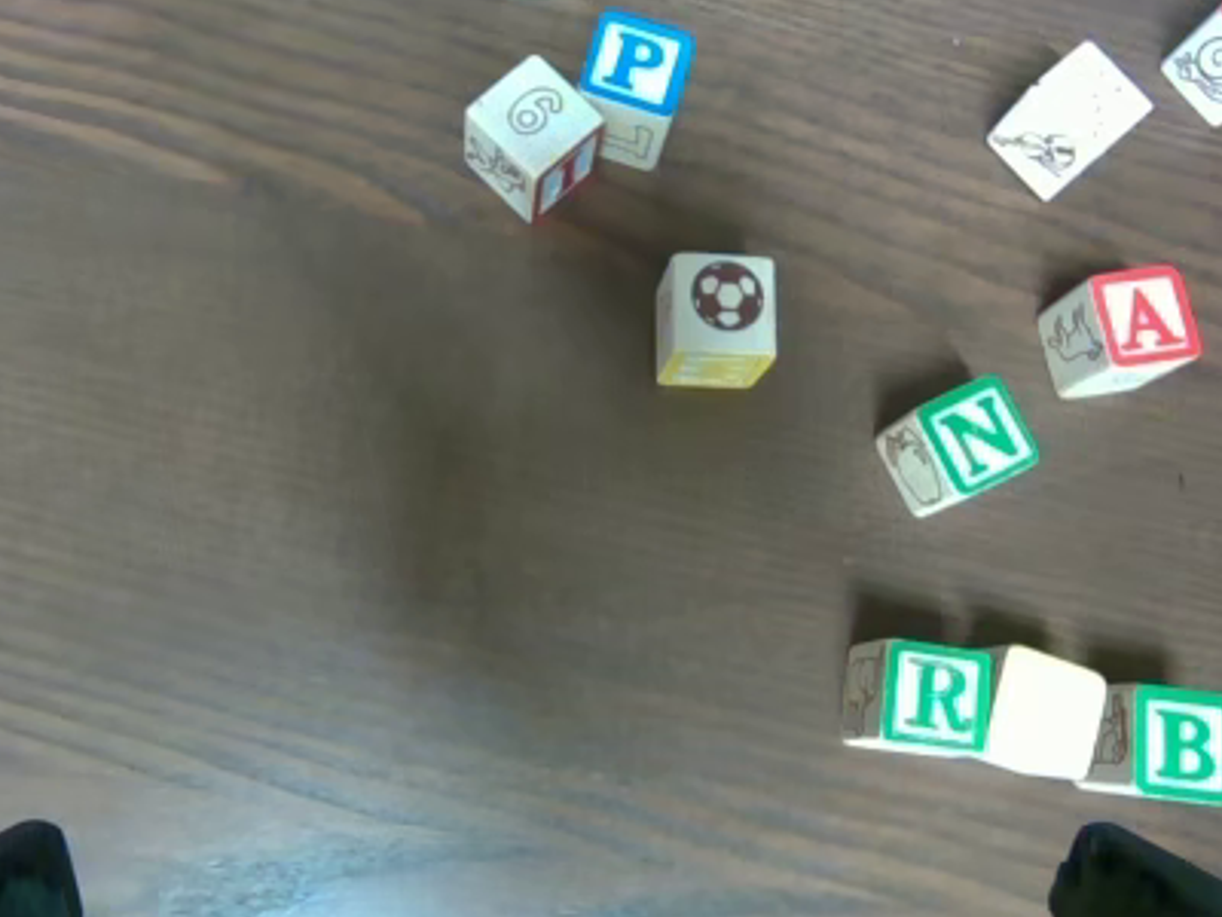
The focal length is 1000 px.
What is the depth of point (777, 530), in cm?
30.4
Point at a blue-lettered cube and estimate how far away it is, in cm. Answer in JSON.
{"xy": [643, 53], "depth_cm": 29.6}
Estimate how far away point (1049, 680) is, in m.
0.27
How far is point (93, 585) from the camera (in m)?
0.28
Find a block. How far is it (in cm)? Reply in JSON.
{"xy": [1076, 114], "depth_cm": 30.7}
